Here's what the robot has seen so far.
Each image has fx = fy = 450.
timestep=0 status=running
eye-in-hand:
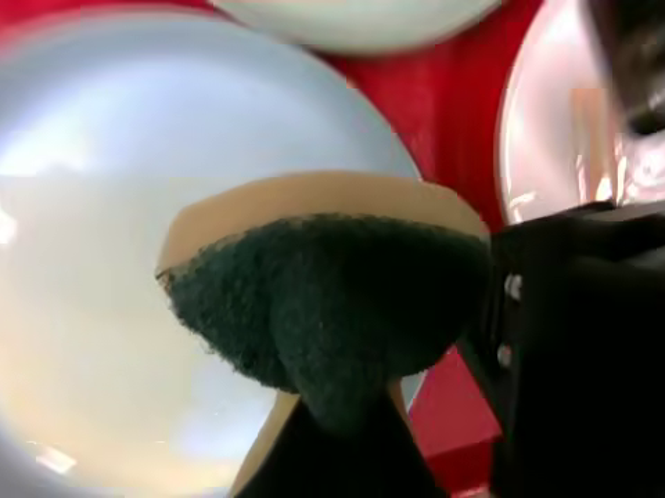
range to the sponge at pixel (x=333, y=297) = 7 cm
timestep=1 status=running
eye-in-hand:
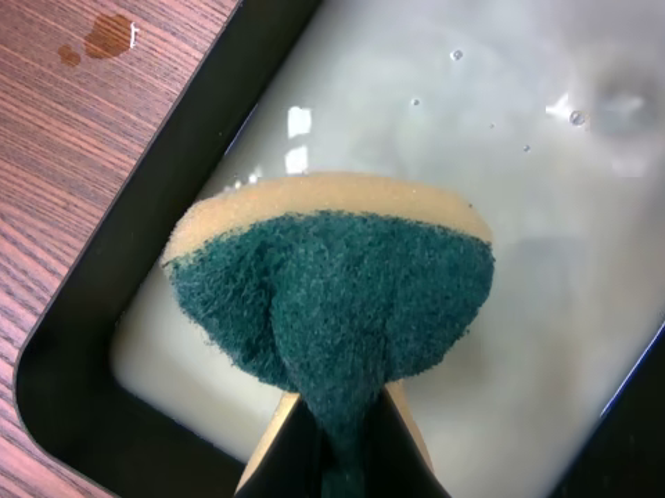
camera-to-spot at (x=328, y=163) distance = 16 cm
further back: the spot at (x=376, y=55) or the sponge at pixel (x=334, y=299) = The spot at (x=376, y=55)
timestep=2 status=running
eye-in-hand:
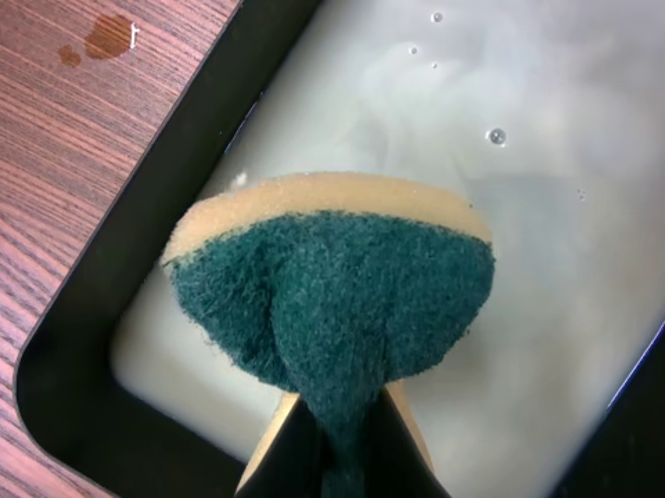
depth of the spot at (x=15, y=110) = 17 cm
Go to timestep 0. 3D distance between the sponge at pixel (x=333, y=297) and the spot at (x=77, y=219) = 12 cm
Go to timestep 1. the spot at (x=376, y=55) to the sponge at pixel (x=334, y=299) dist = 12 cm
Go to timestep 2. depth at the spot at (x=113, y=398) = 16 cm
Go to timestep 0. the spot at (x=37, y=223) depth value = 15 cm
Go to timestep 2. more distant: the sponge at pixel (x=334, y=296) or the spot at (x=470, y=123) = The spot at (x=470, y=123)
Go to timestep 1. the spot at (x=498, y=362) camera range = 17 cm
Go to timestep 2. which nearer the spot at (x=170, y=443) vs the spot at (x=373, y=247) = The spot at (x=373, y=247)
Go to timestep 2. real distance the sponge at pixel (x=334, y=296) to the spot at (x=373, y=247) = 1 cm
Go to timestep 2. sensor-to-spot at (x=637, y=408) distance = 15 cm
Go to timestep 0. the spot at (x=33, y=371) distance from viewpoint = 16 cm
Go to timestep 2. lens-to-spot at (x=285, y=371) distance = 8 cm
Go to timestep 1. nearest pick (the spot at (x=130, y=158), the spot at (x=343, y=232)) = The spot at (x=343, y=232)
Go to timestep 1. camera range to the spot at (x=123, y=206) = 13 cm
